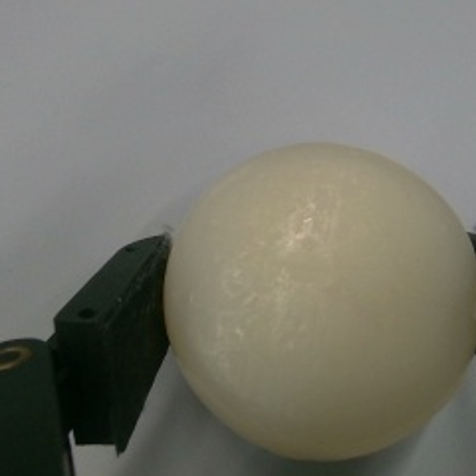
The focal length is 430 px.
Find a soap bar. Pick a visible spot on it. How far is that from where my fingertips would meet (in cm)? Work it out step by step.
Where the fingertips would meet: pixel (308, 266), depth: about 11.4 cm
Soap bar: pixel (322, 284), depth: about 7.2 cm
Forward = object depth - fingertip depth = 7.2 - 11.4 = -4.2 cm
Right of the fingertips: about -0.1 cm
Down from the fingertips: about 0.0 cm
Distance = sqrt(forward^2 + right^2 + down^2) = sqrt((-4.2)^2 + (-0.1)^2 + 0.0^2) = 4.2 cm
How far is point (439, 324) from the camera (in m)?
0.07
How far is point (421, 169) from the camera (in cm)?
13.2
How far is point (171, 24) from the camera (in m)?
0.15
